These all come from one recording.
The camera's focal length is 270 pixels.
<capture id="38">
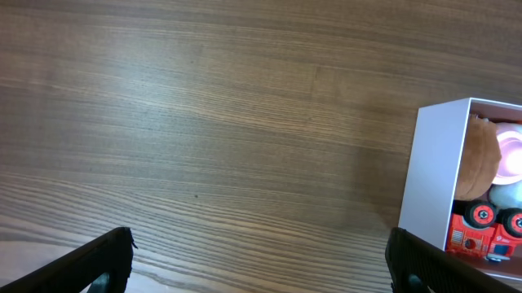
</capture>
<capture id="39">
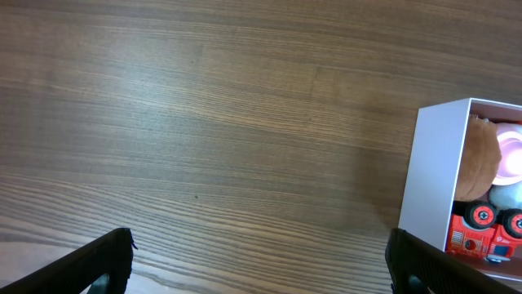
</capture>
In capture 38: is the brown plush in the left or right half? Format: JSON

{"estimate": "right"}

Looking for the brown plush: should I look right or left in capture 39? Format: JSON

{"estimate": "right"}

